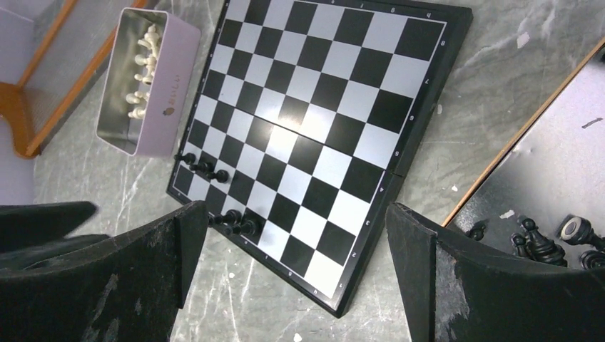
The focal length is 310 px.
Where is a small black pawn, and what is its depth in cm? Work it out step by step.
Pixel: (576, 234)
Edges: (581, 244), (586, 219)
Apparent size = sqrt((586 - 581)^2 + (244 - 219)^2) = 25 px
Actual size: about 1.7 cm
Depth = focal length * actual size / apparent size = 310 * 1.7 / 25 = 21.1 cm
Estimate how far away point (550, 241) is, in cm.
20.9
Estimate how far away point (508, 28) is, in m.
0.24
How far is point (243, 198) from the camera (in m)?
0.34
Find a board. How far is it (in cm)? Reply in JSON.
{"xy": [326, 71], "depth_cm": 29.9}
